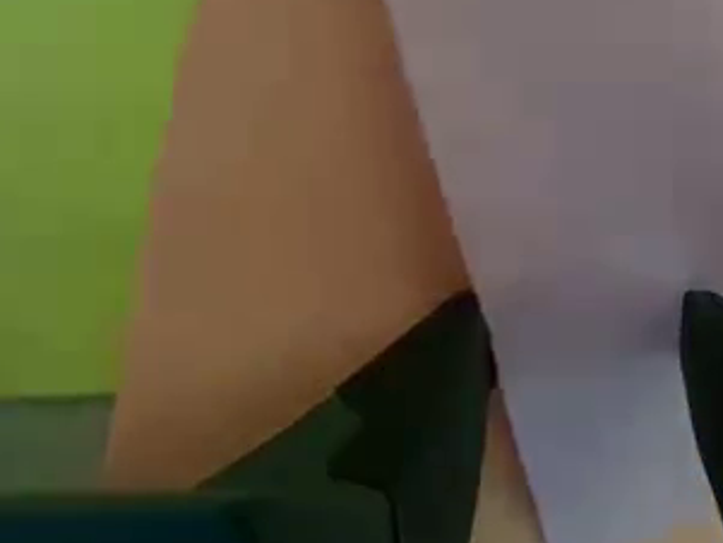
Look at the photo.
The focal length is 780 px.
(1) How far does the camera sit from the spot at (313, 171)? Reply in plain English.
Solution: The estimated depth of the spot at (313, 171) from the camera is 9.8 cm.
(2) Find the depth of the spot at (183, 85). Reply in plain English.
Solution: The spot at (183, 85) is at a depth of 9.2 cm.
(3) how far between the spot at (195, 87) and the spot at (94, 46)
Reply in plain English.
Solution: Measured in 3D, the distance from the spot at (195, 87) to the spot at (94, 46) is 1.1 cm.
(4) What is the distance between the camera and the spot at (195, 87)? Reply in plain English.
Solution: Measured from the camera, the spot at (195, 87) is 9.3 cm away.
